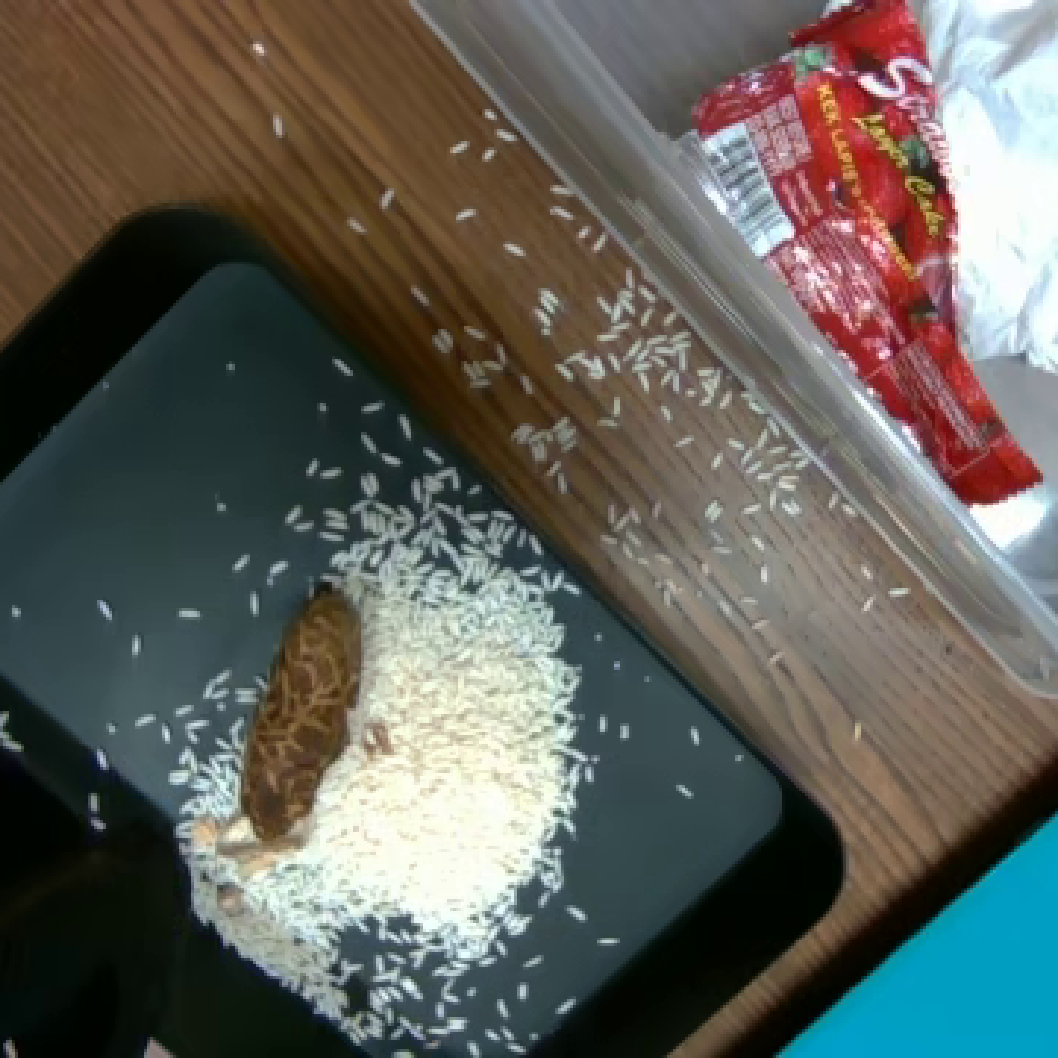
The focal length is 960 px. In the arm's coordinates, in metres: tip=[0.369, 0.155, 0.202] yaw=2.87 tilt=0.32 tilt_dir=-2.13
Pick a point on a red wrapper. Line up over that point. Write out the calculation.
Red wrapper: pixel (824, 136)
Going straight down, the gripper lands at: (584, 542)
Offset right in the picture ≈ 0.061 m
Offset up in the picture ≈ 0.113 m
Picture right, in the arm's axes = (cos(yaw), sin(yaw)) = (cos(2.87), sin(2.87)) = (-0.963, 0.268)
Picture up, in the arm's axes = (-sin(yaw), cos(yaw)) = (-0.268, -0.963)
Move = offset right · picture right + offset up · picture up = 0.061 · (-0.963, 0.268) + 0.113 · (-0.268, -0.963) = (-0.089, -0.092) m
New position = tip + move = (0.369, 0.155) + (-0.089, -0.092) = (0.280, 0.063) m
Length of the move = √((-0.089)² + (-0.092)²) = 0.128 m
Lined up to begin with (within 0.02 m)? 0.128 ≥ 0.02, so no
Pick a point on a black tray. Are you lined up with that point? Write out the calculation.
Black tray: pixel (177, 383)
Going straight down, the gripper lands at: (584, 542)
Offset right in the picture ≈ -0.119 m
Offset up in the picture ≈ 0.048 m
Picture right, in the arm's axes = (cos(yaw), sin(yaw)) = (cos(2.87), sin(2.87)) = (-0.963, 0.268)
Picture up, in the arm's axes = (-sin(yaw), cos(yaw)) = (-0.268, -0.963)
Move = offset right · picture right + offset up · picture up = -0.119 · (-0.963, 0.268) + 0.048 · (-0.268, -0.963) = (0.102, -0.078) m
New position = tip + move = (0.369, 0.155) + (0.102, -0.078) = (0.471, 0.077) m
Length of the move = √(0.102² + (-0.078)²) = 0.128 m
Lined up (within 0.02 m)? 0.128 ≥ 0.02, so no
